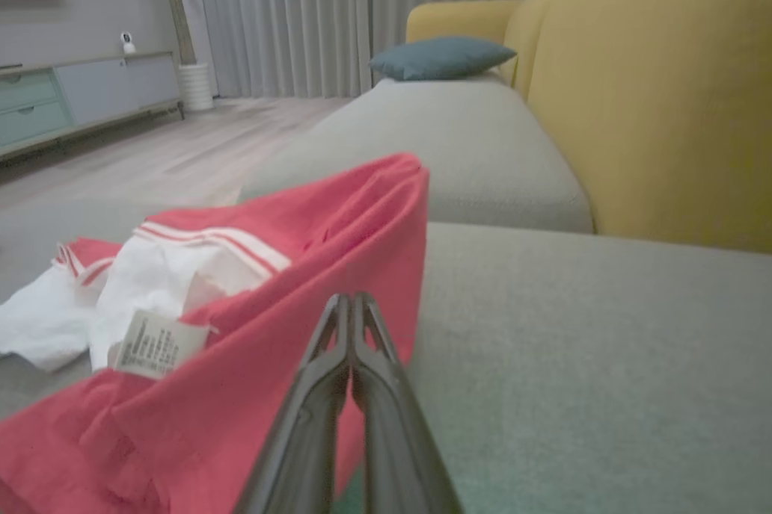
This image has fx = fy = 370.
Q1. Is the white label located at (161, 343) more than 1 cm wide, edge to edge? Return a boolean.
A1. true

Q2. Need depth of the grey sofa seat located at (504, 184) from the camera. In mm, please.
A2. 520 mm

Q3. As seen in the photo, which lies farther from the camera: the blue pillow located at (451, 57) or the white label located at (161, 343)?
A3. the blue pillow

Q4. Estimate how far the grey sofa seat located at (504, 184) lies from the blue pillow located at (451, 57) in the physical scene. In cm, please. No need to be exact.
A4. 117 cm

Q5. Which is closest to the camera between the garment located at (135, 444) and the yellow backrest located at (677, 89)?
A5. the garment

